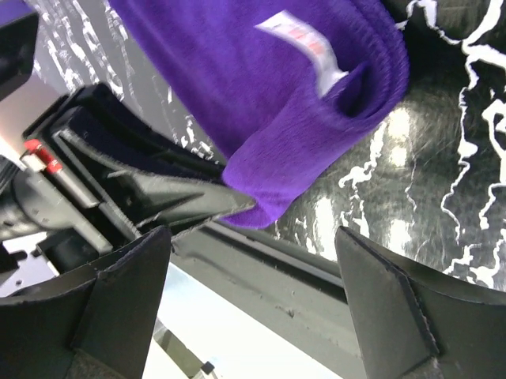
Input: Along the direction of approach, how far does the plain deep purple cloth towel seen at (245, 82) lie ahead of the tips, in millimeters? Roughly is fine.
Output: approximately 95 millimetres
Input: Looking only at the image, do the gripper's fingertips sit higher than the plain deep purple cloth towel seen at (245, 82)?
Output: no
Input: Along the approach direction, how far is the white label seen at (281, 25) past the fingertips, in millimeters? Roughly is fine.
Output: approximately 83 millimetres
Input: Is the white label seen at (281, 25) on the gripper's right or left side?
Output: right
